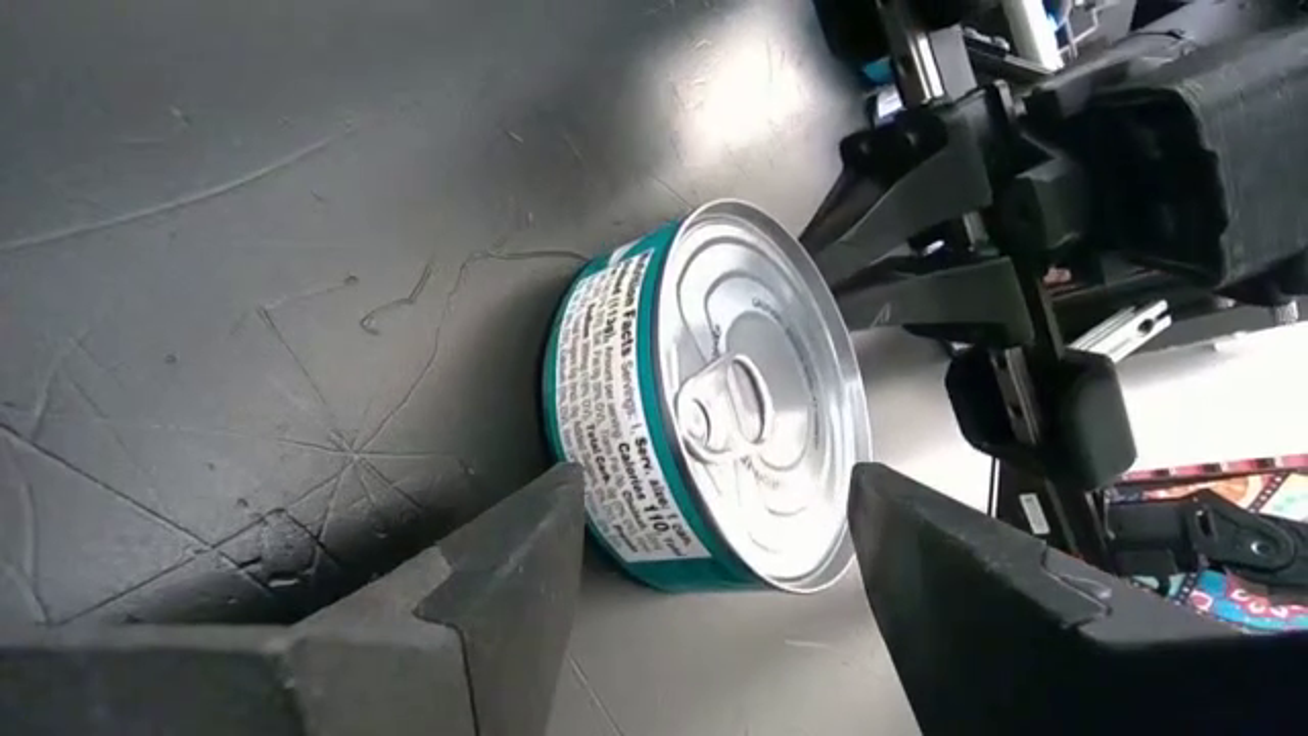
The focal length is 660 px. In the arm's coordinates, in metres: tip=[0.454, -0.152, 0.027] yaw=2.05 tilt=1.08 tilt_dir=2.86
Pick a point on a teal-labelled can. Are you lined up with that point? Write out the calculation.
Teal-labelled can: pixel (706, 405)
Going straight down, the gripper lands at: (688, 493)
Gap right in the image: about 0.006 m
Gap up in the image: about 0.018 m
Image right, in the arm's axes = (cos(yaw), sin(yaw)) = (cos(2.05), sin(2.05)) = (-0.461, 0.887)
Image up, in the arm's axes = (-sin(yaw), cos(yaw)) = (-0.887, -0.461)
Move = gap right * image right + gap up * image up = 0.006 * (-0.461, 0.887) + 0.018 * (-0.887, -0.461) = (-0.019, -0.003) m
Goal = tip + move = (0.454, -0.152) + (-0.019, -0.003) = (0.435, -0.155) m
Length of the move = sqrt((-0.019)^2 + (-0.003)^2) = 0.019 m
Lined up (within 0.02 m)? 0.019 < 0.02, so yes
